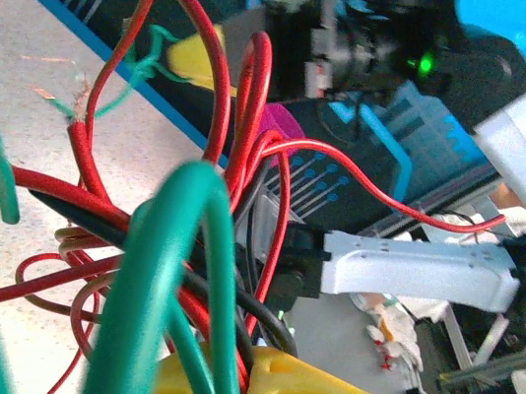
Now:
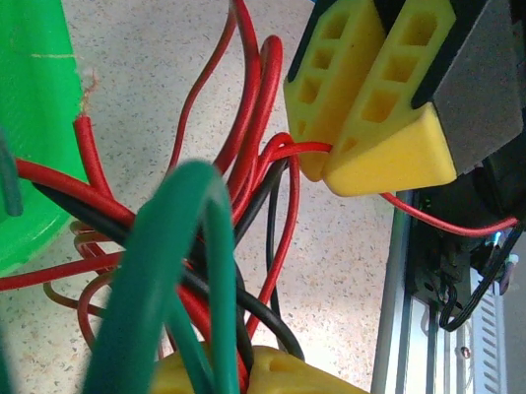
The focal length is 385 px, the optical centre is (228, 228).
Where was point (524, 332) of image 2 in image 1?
hidden
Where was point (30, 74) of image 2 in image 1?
out of view
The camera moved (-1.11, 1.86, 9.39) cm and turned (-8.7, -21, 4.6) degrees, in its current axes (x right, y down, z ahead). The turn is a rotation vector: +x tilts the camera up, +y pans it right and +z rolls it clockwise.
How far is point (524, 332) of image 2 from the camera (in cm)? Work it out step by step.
Match in image 1: hidden, so can't triangulate
Depth by eye ≈ 38.8 cm
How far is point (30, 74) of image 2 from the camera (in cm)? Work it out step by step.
Match in image 1: out of view, so can't triangulate
Depth by eye ≈ 18.6 cm
